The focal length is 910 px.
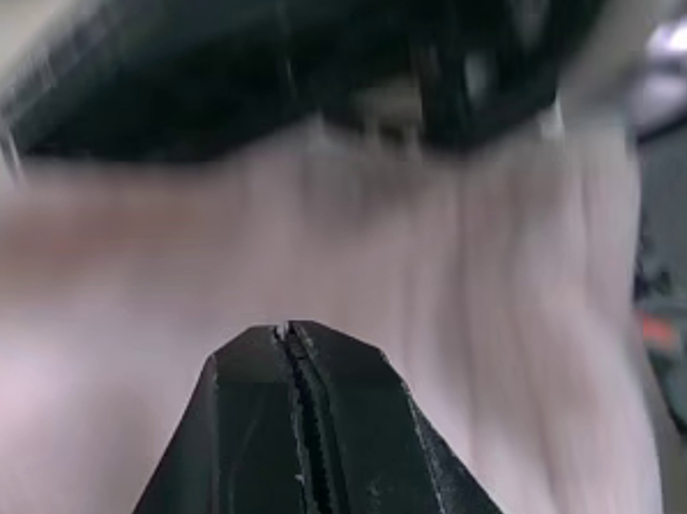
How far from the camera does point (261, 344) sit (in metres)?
0.087

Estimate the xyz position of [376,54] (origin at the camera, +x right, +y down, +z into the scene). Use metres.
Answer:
(0.005, -0.034, 0.155)

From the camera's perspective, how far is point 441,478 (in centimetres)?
7.1

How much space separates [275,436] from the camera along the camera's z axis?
0.072 metres

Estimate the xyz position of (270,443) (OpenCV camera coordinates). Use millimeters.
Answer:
(-6, 15, 71)

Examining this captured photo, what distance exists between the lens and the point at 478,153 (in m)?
0.164

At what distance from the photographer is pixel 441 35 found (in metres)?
0.156

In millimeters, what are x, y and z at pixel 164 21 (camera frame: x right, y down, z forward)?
(-27, -36, 137)

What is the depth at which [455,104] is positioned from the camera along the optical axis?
160mm

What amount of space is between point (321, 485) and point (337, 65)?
0.322ft

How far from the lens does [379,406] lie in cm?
7.6

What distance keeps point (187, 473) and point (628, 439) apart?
0.117 meters

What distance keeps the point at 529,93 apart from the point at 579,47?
1.1 cm

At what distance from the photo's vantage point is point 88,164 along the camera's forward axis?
13.6 centimetres

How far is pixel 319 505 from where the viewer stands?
6.6 centimetres
